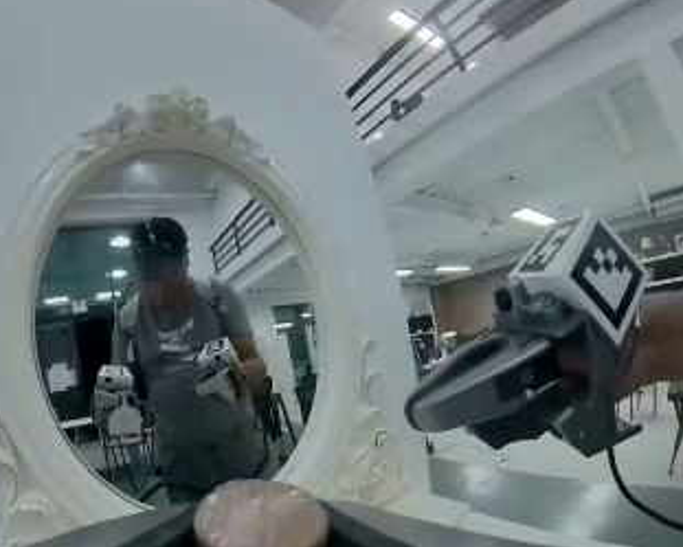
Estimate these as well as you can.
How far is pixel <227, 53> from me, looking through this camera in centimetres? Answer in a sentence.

That's 60.3 centimeters.

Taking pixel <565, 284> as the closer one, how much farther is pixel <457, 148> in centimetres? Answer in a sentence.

My estimate is 248.1 centimeters.

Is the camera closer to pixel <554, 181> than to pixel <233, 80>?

no

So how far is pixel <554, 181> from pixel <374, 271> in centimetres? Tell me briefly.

Close to 430.1 centimeters.

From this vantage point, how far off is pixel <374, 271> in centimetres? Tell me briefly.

69.6 centimeters from the camera.

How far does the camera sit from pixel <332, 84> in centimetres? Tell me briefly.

Looks like 82.8 centimeters.

